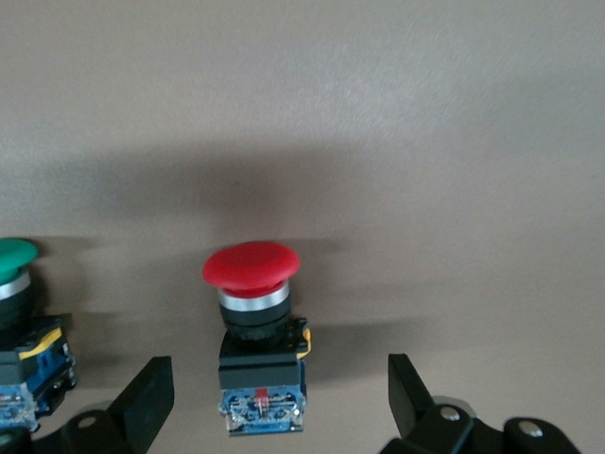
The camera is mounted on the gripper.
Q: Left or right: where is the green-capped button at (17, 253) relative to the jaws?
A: Left for the green-capped button at (17, 253).
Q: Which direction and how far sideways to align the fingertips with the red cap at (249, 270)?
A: Roughly 0.012 metres to the left for the red cap at (249, 270).
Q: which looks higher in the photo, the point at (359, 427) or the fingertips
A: The fingertips are higher in the photo.
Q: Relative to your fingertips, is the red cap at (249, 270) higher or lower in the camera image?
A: In the camera image, the red cap at (249, 270) appears higher than the fingertips.
